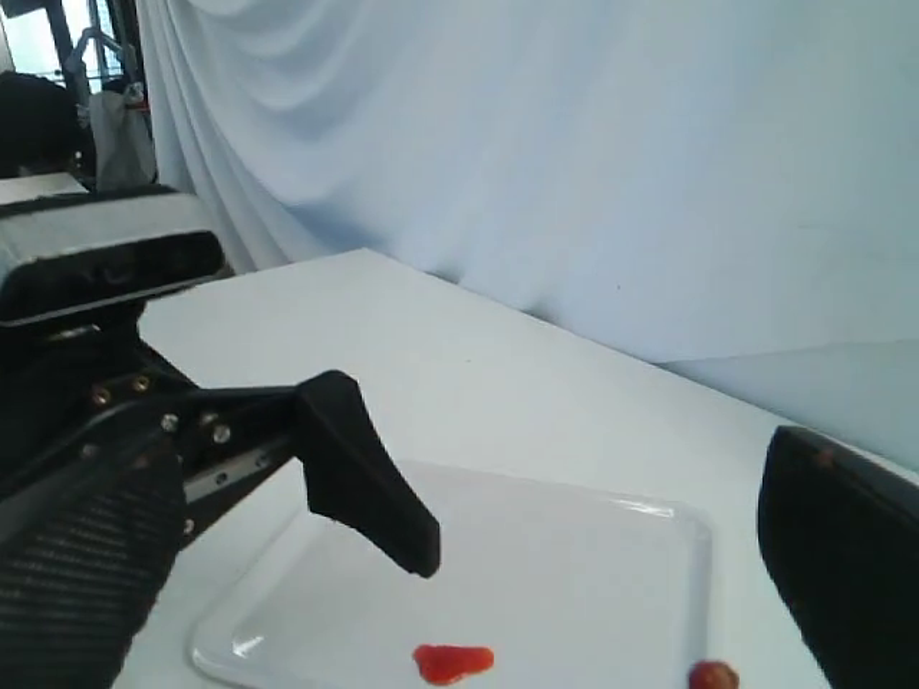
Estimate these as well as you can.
- How far must the jaws travel forward to reach the level of the tiny red fleck at (445, 666)? [inches] Return JSON.
- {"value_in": 6.8}
- Which vertical way does the arm shift, in its camera's picture, to aim straight at the tiny red fleck at (445, 666)? Return JSON.
- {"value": "down"}
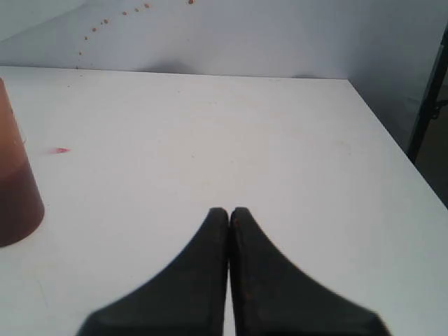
- How far must the jaws travel forward to reach the level of the bottle at (21, 201)? [inches] Return JSON.
- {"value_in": 7.8}
